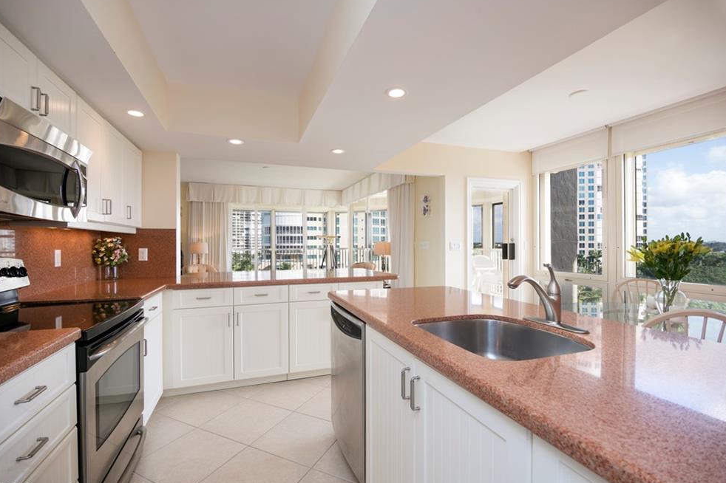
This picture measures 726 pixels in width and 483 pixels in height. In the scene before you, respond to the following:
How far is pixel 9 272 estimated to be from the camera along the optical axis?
1.63 meters

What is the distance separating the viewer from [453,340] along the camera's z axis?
1387 millimetres

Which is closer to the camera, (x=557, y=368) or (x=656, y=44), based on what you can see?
(x=557, y=368)

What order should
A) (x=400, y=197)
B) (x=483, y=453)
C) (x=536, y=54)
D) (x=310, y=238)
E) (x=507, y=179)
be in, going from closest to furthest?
(x=483, y=453), (x=536, y=54), (x=507, y=179), (x=400, y=197), (x=310, y=238)

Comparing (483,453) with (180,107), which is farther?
(180,107)

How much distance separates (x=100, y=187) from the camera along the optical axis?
7.13 ft

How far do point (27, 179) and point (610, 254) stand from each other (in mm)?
4715

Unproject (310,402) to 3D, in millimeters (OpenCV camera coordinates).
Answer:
(-411, 1253, 2549)

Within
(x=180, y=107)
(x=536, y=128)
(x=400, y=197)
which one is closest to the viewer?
(x=180, y=107)

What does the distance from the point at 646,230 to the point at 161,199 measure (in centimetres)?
478

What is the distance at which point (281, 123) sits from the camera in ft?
9.14

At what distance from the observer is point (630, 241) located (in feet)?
11.6

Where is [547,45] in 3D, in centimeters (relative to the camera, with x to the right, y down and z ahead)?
(84, -89, 151)

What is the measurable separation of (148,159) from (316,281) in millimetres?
1938

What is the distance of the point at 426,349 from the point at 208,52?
2266mm

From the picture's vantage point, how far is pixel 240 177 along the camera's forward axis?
6.56m

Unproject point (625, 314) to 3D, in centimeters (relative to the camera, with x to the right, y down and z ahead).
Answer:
(169, 47, 215)

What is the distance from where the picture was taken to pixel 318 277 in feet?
9.92

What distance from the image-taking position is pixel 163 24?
1.85 metres

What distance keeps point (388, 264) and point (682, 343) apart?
5445mm

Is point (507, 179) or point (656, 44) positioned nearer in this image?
point (656, 44)

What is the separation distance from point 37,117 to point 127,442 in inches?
62.3

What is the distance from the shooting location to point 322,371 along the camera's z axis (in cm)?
306
